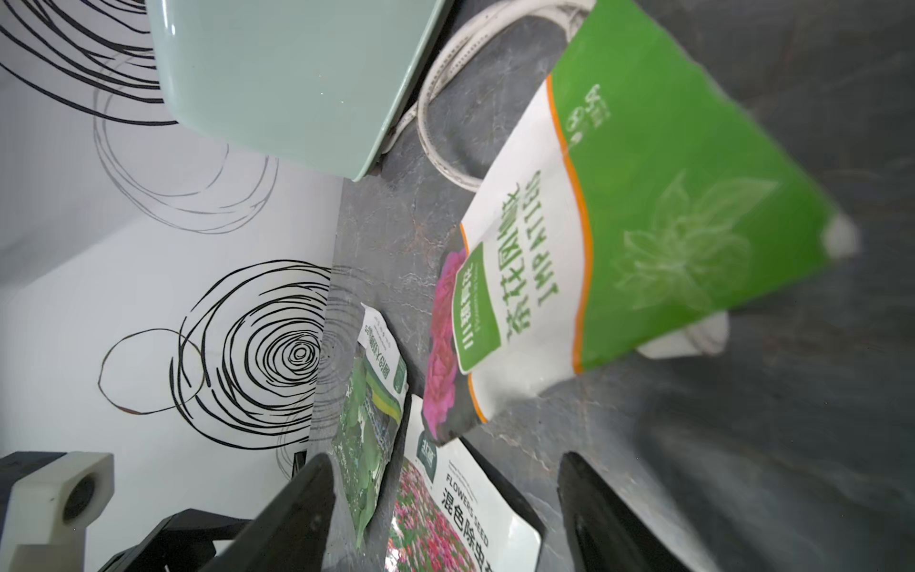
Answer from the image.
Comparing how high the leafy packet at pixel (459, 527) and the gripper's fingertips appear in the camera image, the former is lower.
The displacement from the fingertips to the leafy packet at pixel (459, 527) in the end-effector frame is 0.005 metres right, 0.093 metres down and 0.035 metres forward.
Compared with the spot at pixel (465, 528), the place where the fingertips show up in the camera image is higher.
